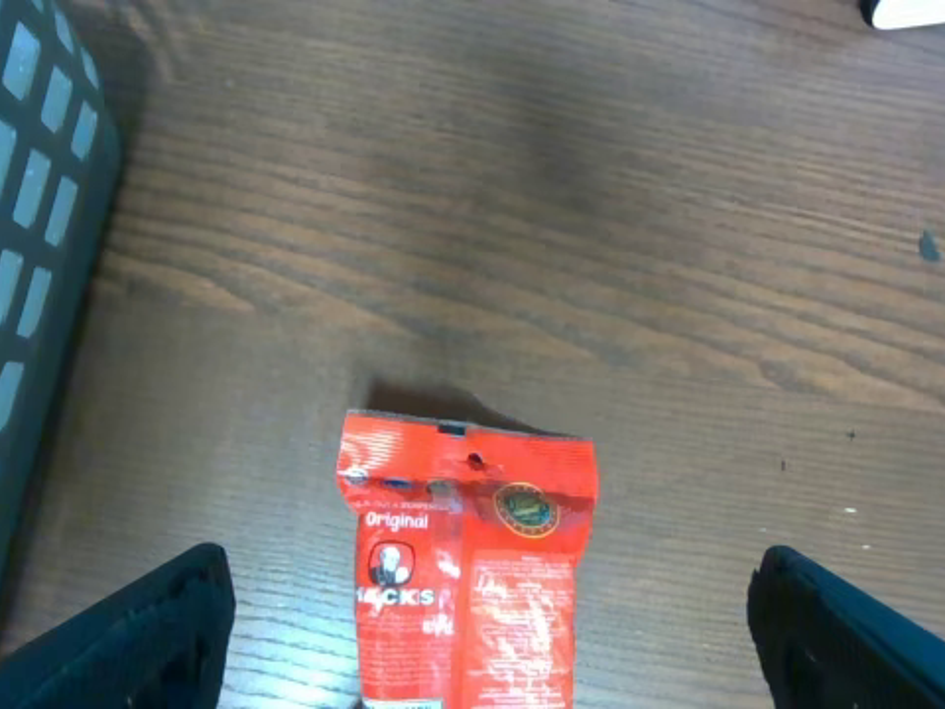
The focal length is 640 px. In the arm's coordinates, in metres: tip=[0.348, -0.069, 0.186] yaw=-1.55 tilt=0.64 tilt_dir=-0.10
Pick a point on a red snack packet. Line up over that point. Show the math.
Red snack packet: at (471, 499)
Going straight down, the gripper lands at: (444, 513)
Gap right in the picture ≈ 0.011 m
Gap up in the picture ≈ 0.005 m
Picture right, in the arm's axes = (cos(yaw), sin(yaw)) = (cos(-1.55), sin(-1.55)) = (0.021, -1.000)
Picture up, in the arm's axes = (-sin(yaw), cos(yaw)) = (1.000, 0.021)
Move = gap right × picture right + gap up × picture up = 0.011 × (0.021, -1.000) + 0.005 × (1.000, 0.021) = (0.005, -0.011) m
Goal = tip + move = (0.348, -0.069) + (0.005, -0.011) = (0.353, -0.080) m
Length of the move = √(0.005² + (-0.011)²) = 0.012 m
Lined up before the move (within 0.02 m)? 0.012 < 0.02, so yes
